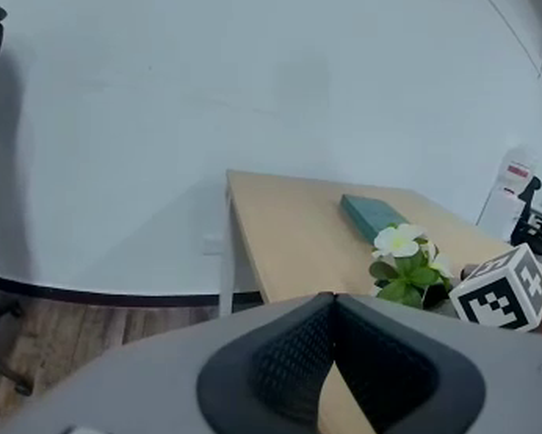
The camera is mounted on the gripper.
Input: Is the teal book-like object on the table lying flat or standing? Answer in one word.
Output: Flat
Input: camera to pixel (350, 43) longer than camera to pixel (453, 104)?
Output: No.
Input: What's the depth of pixel (530, 69) in this frame, in cm? Reply in plain English.
Output: About 99.4 cm from the camera.
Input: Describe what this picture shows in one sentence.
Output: A dark gripper points toward a light wooden table against a white wall, with a teal book-like object, white flowers with green leaves and a black-and-white patterned cube in view.
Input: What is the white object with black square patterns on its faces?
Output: A cube with printed markers
Input: Depth estimate for the plant at (409, 267), please. I need it in cm. Reply in plain English.
Output: Approximately 24.2 cm.
